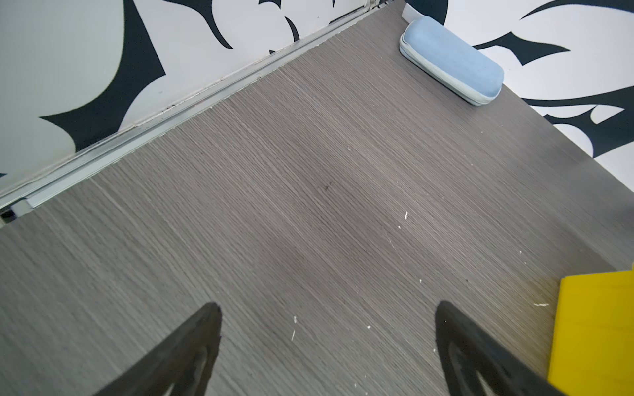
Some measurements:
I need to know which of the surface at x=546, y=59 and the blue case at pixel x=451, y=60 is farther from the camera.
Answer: the surface at x=546, y=59
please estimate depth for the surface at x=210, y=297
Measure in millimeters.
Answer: approximately 184mm
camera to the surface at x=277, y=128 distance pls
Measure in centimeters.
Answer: approximately 26.5cm
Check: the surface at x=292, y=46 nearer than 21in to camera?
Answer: yes
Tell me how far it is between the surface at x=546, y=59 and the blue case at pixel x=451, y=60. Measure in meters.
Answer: approximately 0.212m
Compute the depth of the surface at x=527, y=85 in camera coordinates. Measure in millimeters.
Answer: approximately 431mm
